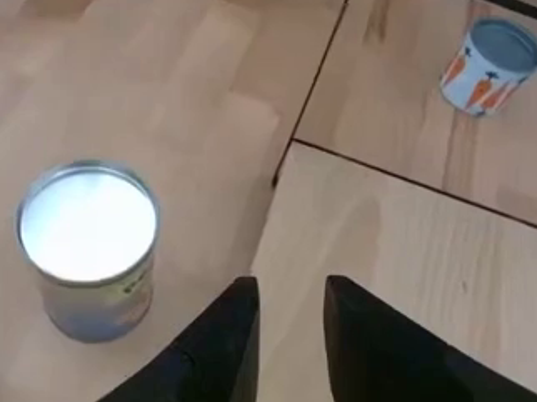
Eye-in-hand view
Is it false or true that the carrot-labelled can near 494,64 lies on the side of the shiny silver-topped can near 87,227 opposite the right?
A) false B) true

A

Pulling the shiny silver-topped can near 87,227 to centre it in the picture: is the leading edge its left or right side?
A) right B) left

A

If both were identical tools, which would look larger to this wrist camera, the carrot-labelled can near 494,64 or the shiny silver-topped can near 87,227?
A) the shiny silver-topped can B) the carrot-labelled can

A

